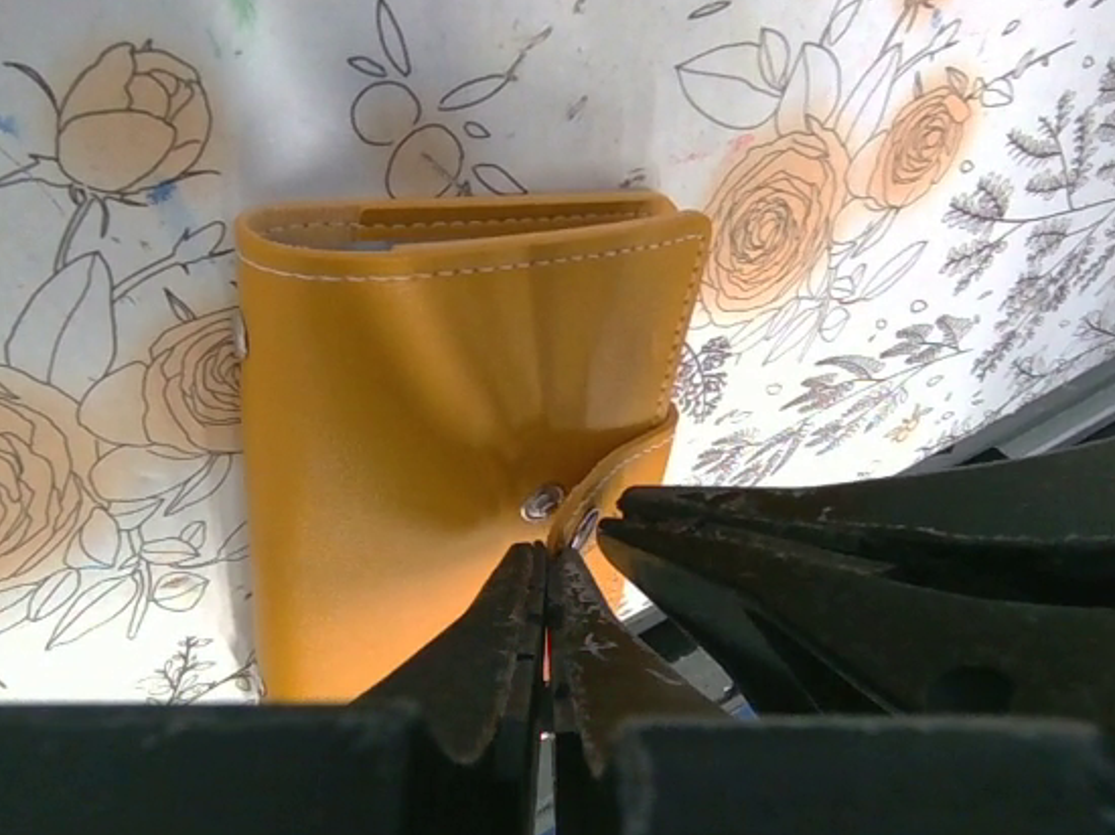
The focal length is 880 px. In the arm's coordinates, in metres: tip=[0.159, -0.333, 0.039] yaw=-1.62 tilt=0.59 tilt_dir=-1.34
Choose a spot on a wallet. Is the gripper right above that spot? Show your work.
Wallet: at (465, 323)
Going straight down, the gripper lands at: (462, 466)
Gap right in the picture ≈ -0.009 m
Gap up in the picture ≈ 0.049 m
Picture right, in the arm's axes = (cos(yaw), sin(yaw)) = (cos(-1.62), sin(-1.62)) = (-0.049, -0.999)
Picture up, in the arm's axes = (-sin(yaw), cos(yaw)) = (0.999, -0.049)
Move = gap right × picture right + gap up × picture up = -0.009 × (-0.049, -0.999) + 0.049 × (0.999, -0.049) = (0.049, 0.007) m
New position = tip + move = (0.159, -0.333) + (0.049, 0.007) = (0.208, -0.326) m
Distance to move = √(0.049² + 0.007²) = 0.049 m
Lined up (within 0.02 m)? 0.049 ≥ 0.02, so no
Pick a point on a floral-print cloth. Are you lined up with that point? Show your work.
Floral-print cloth: at (1008, 150)
Going straight down, the gripper lands at: (462, 466)
Gap right in the picture ≈ 0.144 m
Gap up in the picture ≈ 0.033 m
Picture right, in the arm's axes = (cos(yaw), sin(yaw)) = (cos(-1.62), sin(-1.62)) = (-0.049, -0.999)
Picture up, in the arm's axes = (-sin(yaw), cos(yaw)) = (0.999, -0.049)
Move = gap right × picture right + gap up × picture up = 0.144 × (-0.049, -0.999) + 0.033 × (0.999, -0.049) = (0.026, -0.145) m
New position = tip + move = (0.159, -0.333) + (0.026, -0.145) = (0.185, -0.478) m
Distance to move = √(0.026² + (-0.145)²) = 0.147 m
Lined up (within 0.02 m)? 0.147 ≥ 0.02, so no
